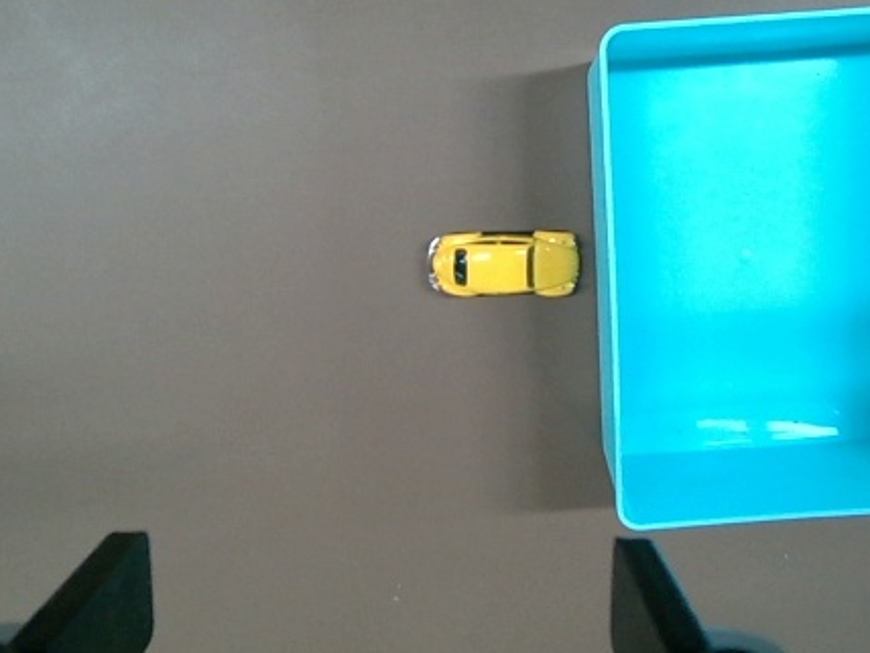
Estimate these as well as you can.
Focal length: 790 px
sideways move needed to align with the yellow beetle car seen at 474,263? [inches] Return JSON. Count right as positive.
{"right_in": 1.5}

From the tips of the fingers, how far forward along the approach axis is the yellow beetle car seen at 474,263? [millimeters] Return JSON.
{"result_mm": 397}

